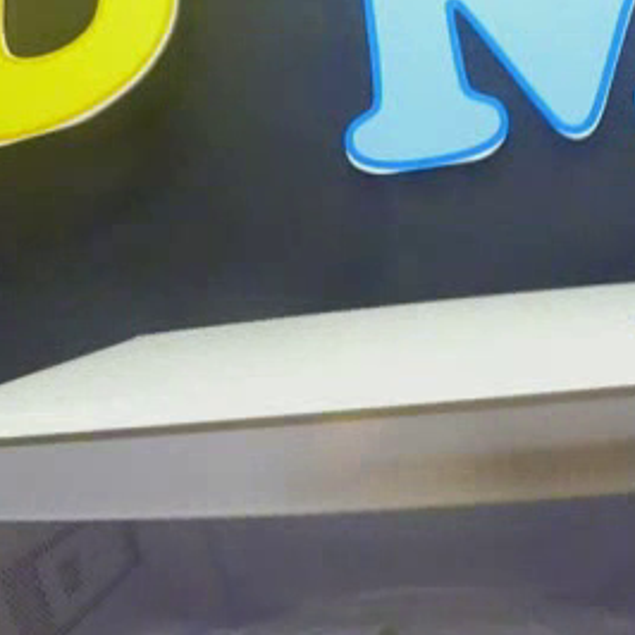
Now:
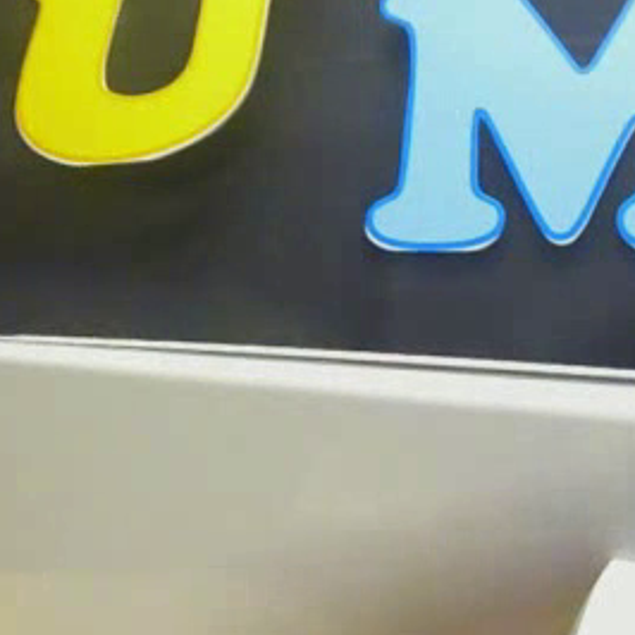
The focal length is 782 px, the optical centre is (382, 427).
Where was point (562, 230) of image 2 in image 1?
[576, 122]
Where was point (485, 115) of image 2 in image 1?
[460, 5]
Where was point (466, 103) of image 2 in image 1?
out of view
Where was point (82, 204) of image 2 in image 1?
[12, 187]
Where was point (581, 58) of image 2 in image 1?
out of view
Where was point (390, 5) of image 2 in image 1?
out of view
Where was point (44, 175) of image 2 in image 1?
out of view
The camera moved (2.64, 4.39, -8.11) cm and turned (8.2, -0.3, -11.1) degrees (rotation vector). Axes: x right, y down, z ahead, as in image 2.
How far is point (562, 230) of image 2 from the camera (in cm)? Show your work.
In image 1: (576, 122)
Lens distortion: too large to triangulate
Estimated depth ~ 56.6 cm
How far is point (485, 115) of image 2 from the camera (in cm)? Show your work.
In image 1: (460, 5)
Lens distortion: too large to triangulate
Estimated depth ~ 57.1 cm
